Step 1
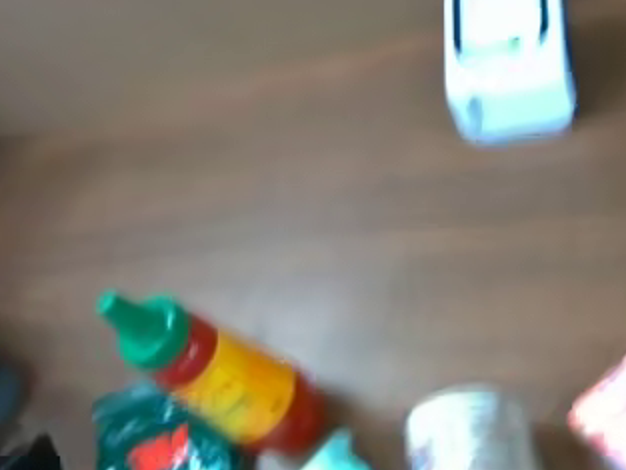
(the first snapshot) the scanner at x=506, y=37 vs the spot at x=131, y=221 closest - The scanner at x=506, y=37
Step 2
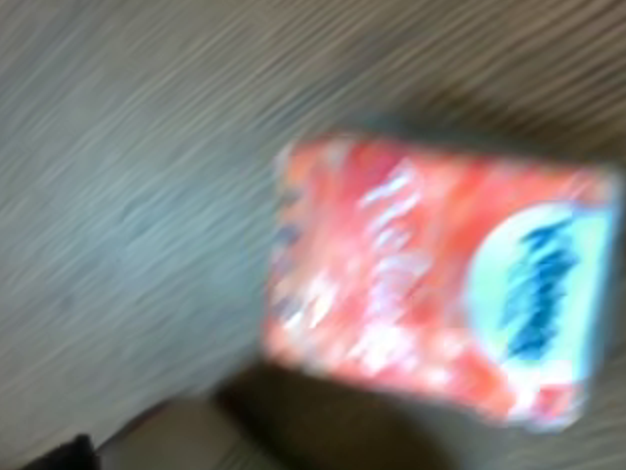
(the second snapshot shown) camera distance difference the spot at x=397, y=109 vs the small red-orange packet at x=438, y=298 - 2.5 cm
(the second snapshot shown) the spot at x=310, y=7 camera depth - 16.3 cm
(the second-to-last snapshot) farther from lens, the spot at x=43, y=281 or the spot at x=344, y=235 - The spot at x=43, y=281
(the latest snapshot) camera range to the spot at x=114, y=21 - 19.0 cm
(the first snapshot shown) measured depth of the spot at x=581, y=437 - 35.3 cm
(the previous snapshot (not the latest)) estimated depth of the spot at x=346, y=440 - 42.0 cm
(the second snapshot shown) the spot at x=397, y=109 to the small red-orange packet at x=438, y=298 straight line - 5.1 cm
